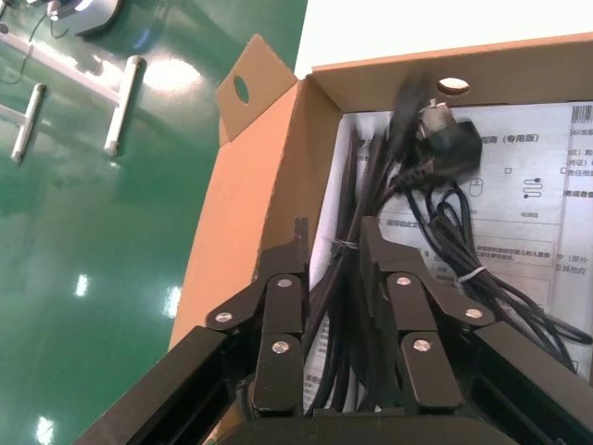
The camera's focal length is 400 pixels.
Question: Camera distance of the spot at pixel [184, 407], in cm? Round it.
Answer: About 9 centimetres.

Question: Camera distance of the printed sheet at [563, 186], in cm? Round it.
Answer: Approximately 21 centimetres.

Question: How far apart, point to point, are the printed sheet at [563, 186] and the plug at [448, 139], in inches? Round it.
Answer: About 3 inches, straight-line.

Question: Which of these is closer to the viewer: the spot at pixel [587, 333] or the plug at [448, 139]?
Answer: The spot at pixel [587, 333] is nearer the lens.

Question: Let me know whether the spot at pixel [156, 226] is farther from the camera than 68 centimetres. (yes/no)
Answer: Yes.

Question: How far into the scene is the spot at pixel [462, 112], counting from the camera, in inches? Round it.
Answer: I'd estimate 10 inches.

